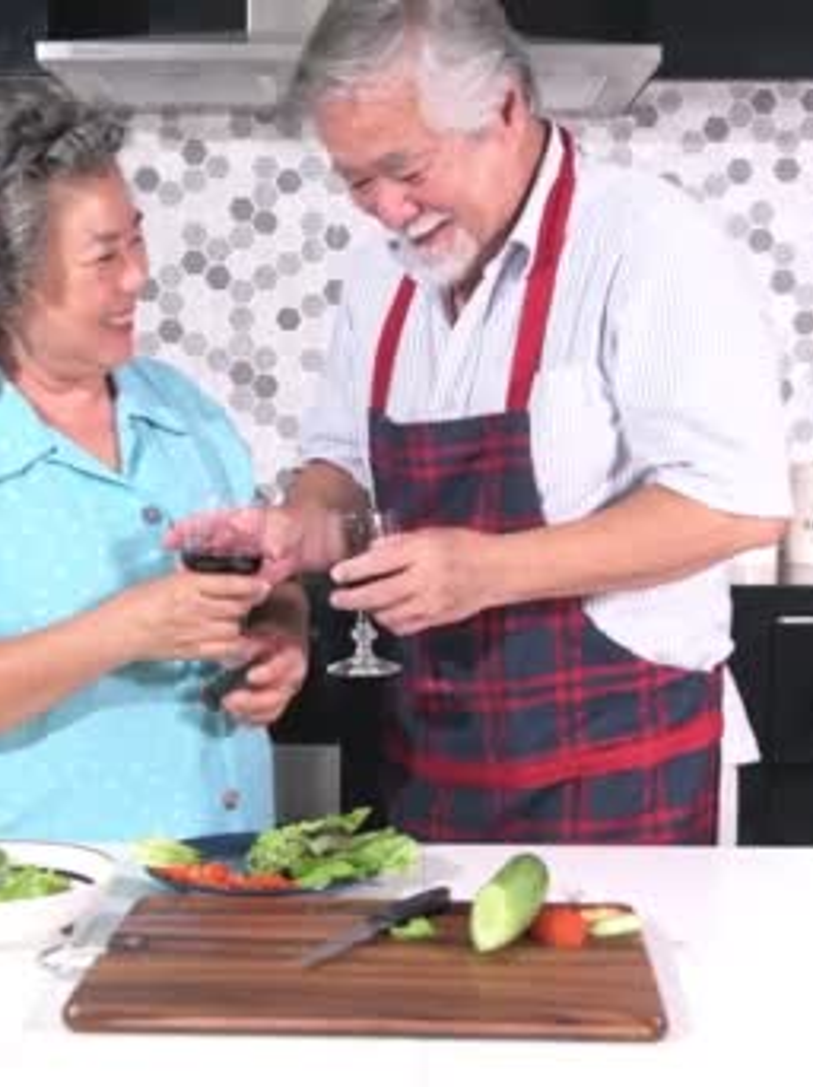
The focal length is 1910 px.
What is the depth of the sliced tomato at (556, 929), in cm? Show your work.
Opposite edges: (529, 931), (589, 931)
Real size across the view ≈ 5.0 cm
Size in the image = 589 − 529 = 60 px
Depth = focal length × real size ÷ size in the image = 1910 × 5.0 ÷ 60 = 159.2 cm
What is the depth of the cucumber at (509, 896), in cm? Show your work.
Opposite edges: (546, 862), (471, 943)
Real size across the view ≈ 9.0 cm
Size in the image = √((546 − 471)² + (943 − 862)²) = 110 px
Depth = focal length × real size ÷ size in the image = 1910 × 9.0 ÷ 110 = 156.3 cm
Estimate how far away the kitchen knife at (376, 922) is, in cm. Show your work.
Opposite edges: (301, 958), (451, 893)
Real size across the view ≈ 13.7 cm
Size in the image = √((451 − 301)² + (958 − 893)²) = 163 px
Depth = focal length × real size ÷ size in the image = 1910 × 13.7 ÷ 163 = 160.5 cm
